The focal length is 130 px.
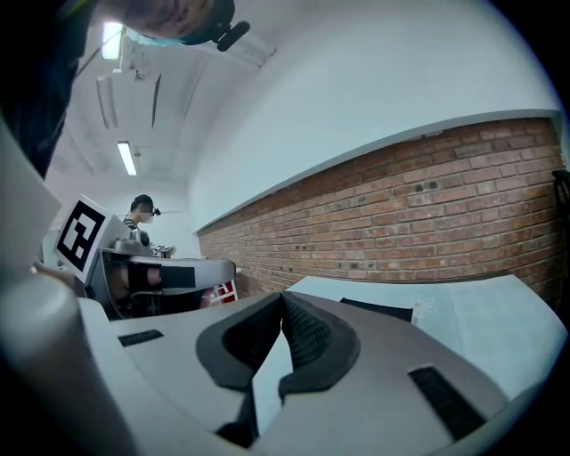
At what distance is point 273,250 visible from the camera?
1.15m

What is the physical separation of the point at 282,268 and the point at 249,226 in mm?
570

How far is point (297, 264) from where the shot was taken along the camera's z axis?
978 millimetres

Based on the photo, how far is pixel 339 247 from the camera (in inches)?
29.40

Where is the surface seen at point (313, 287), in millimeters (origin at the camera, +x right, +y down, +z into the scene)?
(162, 347, 722)

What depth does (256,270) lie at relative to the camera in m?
1.37

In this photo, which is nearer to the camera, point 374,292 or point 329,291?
point 374,292

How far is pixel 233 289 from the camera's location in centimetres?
129.1

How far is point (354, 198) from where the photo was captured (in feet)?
2.19

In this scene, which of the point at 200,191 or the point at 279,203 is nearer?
the point at 279,203

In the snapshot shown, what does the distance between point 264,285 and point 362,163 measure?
1312mm

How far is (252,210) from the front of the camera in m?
1.32

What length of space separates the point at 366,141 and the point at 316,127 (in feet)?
0.93

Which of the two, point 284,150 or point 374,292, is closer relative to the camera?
point 374,292

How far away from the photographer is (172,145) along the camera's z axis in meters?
1.97

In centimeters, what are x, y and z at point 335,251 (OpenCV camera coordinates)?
(30.3, 15.1, 76.9)

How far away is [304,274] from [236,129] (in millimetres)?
1532

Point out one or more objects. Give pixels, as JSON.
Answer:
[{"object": "black box", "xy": [374, 309]}]
